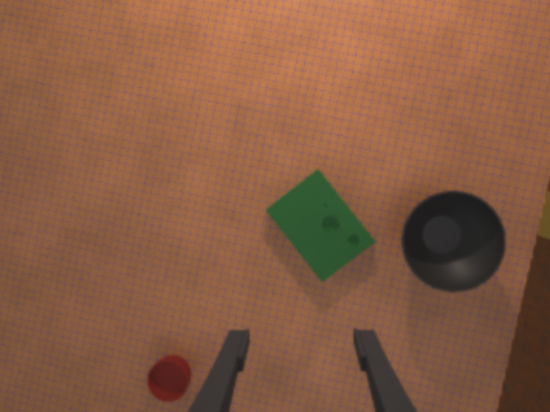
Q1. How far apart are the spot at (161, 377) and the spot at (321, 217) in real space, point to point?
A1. 27.6 cm

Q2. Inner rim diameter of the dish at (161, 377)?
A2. 4.7 cm

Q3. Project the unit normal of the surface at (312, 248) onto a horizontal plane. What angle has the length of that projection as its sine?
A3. 0 deg

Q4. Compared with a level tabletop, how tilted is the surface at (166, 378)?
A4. 1 deg

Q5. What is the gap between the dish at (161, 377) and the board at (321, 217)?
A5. 19.1 cm

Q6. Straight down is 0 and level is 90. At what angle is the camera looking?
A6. 10 deg

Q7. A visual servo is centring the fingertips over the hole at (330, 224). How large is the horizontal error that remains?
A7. 1.8 cm

